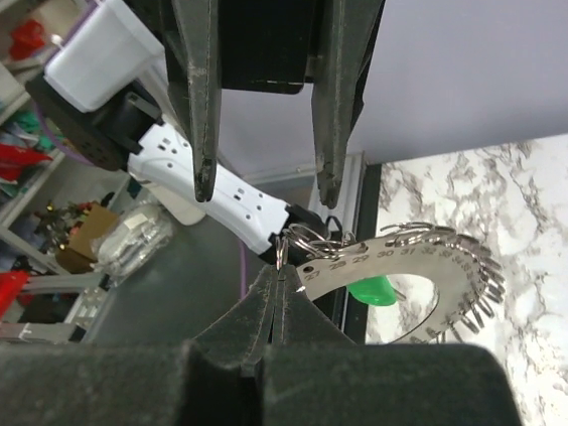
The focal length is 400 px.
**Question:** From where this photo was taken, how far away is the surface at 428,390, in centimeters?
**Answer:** 3.1

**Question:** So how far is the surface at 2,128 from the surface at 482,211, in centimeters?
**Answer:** 212.6

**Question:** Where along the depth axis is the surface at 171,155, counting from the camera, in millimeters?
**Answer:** 457

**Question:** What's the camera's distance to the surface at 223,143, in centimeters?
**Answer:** 83.0

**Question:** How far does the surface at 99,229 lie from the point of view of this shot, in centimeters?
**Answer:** 196.1

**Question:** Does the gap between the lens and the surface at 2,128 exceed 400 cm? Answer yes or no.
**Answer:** No

